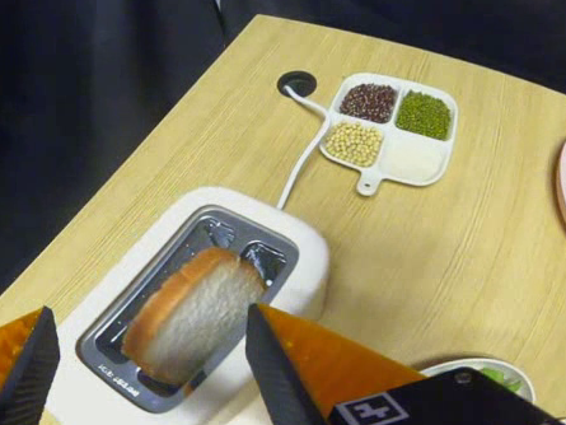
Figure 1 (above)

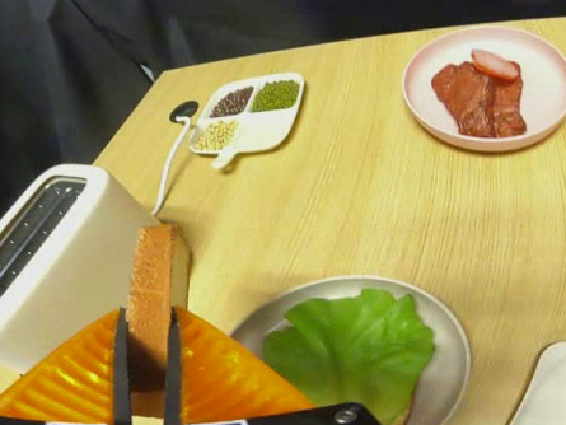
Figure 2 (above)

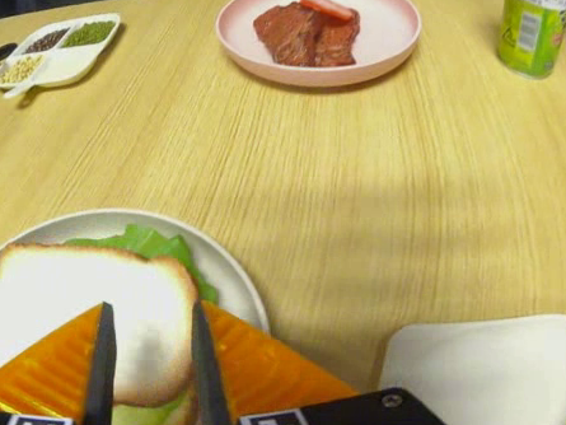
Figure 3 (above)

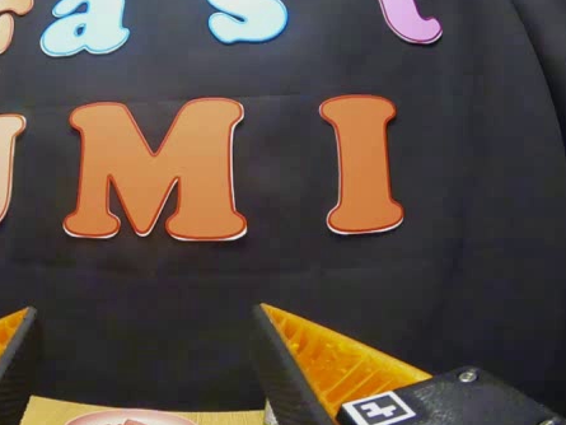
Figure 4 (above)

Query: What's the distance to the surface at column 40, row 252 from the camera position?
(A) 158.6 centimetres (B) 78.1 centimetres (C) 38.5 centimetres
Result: (B) 78.1 centimetres
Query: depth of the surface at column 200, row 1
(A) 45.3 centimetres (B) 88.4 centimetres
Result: (B) 88.4 centimetres
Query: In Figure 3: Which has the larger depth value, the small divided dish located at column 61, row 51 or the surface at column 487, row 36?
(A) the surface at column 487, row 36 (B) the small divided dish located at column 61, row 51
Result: (B) the small divided dish located at column 61, row 51
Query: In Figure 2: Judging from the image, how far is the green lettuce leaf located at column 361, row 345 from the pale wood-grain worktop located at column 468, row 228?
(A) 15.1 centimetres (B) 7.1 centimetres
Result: (A) 15.1 centimetres
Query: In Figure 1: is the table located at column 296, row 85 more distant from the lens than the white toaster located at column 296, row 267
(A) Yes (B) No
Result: (A) Yes
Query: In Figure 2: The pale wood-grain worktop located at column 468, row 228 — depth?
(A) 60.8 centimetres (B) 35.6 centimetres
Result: (B) 35.6 centimetres
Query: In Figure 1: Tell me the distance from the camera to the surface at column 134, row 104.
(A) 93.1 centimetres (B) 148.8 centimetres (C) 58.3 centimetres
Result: (A) 93.1 centimetres
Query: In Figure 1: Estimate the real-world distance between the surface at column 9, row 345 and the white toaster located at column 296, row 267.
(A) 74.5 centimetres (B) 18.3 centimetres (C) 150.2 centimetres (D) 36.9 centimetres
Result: (B) 18.3 centimetres
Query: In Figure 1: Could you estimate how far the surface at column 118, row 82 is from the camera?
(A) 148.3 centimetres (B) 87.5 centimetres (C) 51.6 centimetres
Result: (B) 87.5 centimetres
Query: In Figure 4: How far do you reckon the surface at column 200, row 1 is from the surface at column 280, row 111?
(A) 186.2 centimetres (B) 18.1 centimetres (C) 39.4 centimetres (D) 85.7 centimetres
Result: (C) 39.4 centimetres
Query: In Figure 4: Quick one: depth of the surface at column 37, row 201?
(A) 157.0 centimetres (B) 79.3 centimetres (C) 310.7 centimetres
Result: (B) 79.3 centimetres
